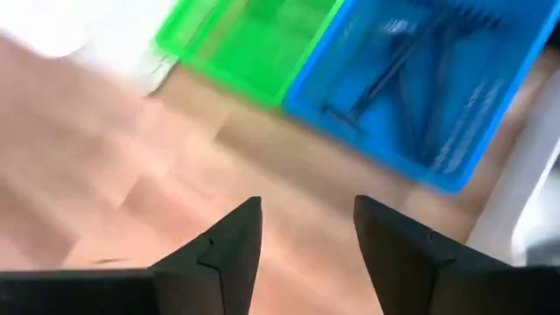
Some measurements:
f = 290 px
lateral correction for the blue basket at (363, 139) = Right
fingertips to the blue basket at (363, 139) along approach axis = 74 millimetres
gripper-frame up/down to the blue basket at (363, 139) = 4 millimetres up
